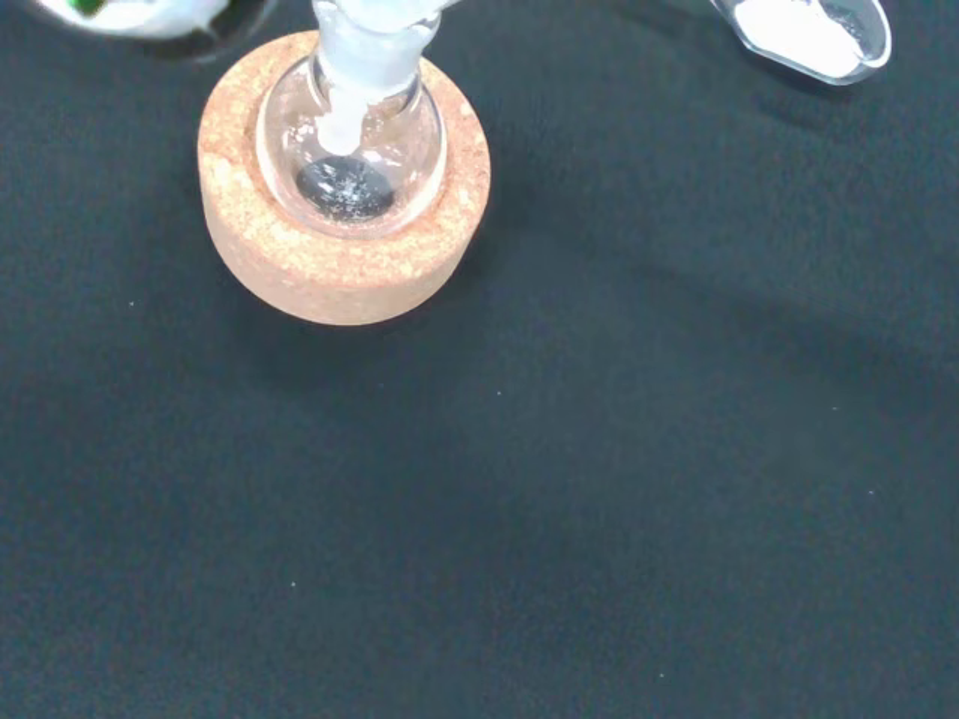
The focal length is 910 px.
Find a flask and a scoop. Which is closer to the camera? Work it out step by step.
Flask: at (348, 150), depth ~ 22.9 cm
Scoop: at (802, 33), depth ~ 32.7 cm
Depths: 22.9 < 32.7
Closer to the camera: flask
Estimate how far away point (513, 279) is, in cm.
28.0
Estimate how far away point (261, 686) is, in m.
0.23
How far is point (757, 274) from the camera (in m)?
0.30
